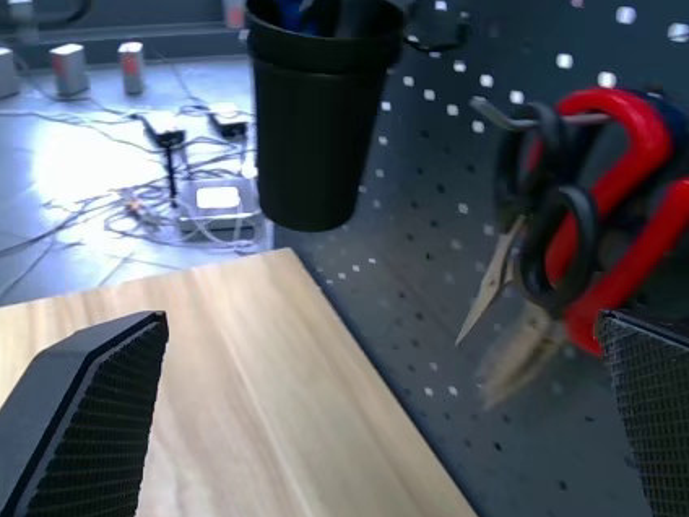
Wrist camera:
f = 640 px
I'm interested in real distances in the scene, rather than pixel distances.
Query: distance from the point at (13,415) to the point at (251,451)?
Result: 0.38 m
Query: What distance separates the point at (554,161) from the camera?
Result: 0.22 m
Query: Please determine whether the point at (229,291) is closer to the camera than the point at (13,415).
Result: Nope
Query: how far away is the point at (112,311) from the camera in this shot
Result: 0.55 m
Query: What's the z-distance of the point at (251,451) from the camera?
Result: 0.43 m
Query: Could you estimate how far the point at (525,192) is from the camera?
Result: 0.24 m
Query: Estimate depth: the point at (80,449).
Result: 0.07 m
